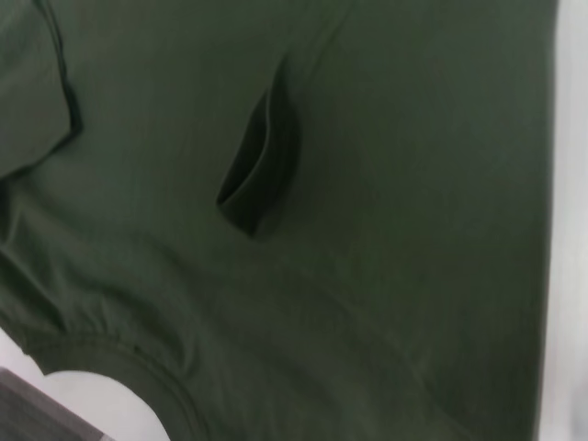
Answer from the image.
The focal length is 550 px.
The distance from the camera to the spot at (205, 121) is 13 inches.
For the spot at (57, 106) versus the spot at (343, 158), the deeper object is the spot at (57, 106).
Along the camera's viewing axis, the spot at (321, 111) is 11 inches out.
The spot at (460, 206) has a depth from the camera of 10 inches.
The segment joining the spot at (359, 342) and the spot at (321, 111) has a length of 5 inches.
